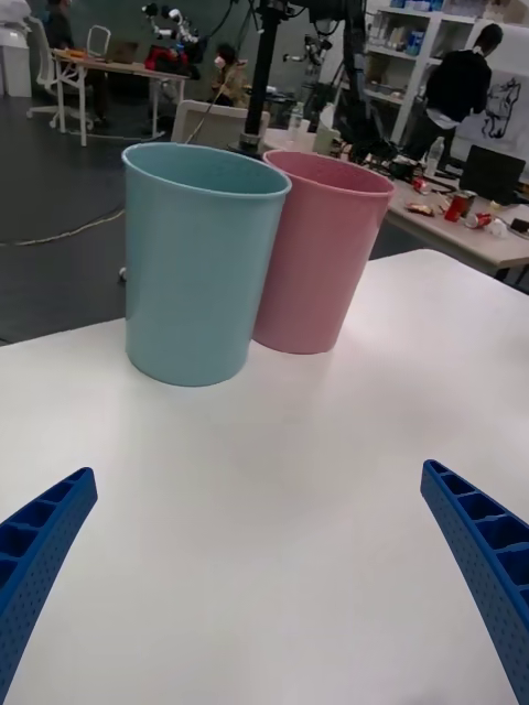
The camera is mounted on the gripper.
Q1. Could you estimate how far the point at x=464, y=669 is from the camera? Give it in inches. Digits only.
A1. 11.2

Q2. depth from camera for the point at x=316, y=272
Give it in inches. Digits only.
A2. 20.0

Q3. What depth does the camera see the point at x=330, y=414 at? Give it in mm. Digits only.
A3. 491

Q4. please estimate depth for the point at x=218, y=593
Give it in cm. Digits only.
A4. 30.4

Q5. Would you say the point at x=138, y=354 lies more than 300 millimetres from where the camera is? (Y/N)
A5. Y

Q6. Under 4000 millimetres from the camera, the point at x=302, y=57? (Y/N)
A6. N

